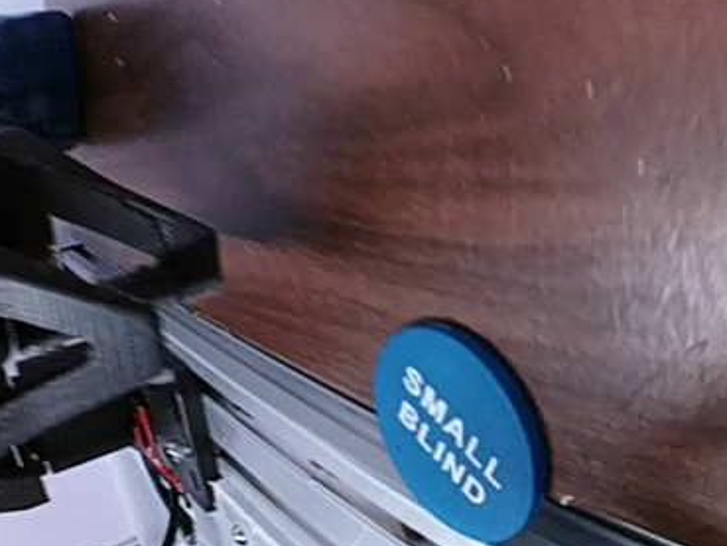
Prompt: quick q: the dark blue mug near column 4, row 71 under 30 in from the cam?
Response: Yep.

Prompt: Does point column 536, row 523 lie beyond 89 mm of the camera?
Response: Yep.

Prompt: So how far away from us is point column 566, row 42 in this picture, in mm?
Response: 91 mm.

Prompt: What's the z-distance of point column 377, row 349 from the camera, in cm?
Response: 15.4 cm.

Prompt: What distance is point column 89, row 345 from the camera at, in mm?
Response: 133 mm.

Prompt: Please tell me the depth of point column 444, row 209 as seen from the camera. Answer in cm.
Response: 12.3 cm.

